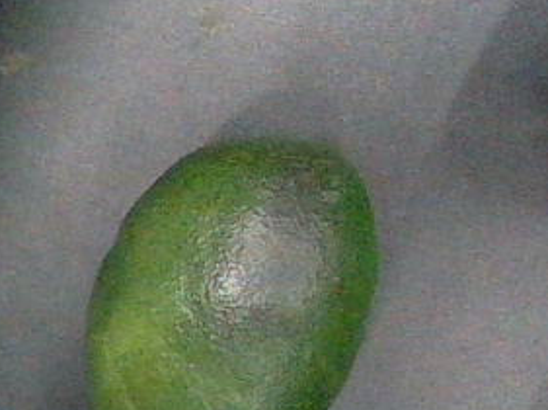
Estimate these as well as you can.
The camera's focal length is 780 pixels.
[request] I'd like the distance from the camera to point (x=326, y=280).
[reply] 5.6 inches.
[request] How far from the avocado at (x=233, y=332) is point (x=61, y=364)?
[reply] 3.2 inches.
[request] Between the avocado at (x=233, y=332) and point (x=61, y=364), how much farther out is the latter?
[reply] 2.5 inches.
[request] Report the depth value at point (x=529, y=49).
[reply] 7.0 inches.
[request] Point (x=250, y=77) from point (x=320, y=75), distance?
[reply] 0.6 inches.
